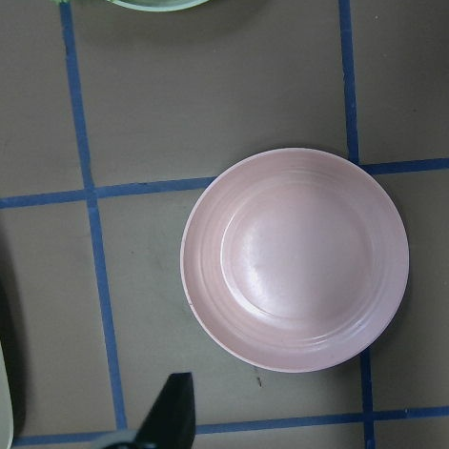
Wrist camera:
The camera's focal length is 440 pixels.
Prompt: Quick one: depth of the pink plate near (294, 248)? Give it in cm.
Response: 41.3 cm

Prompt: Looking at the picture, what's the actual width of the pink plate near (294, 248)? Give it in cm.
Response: 20.1 cm

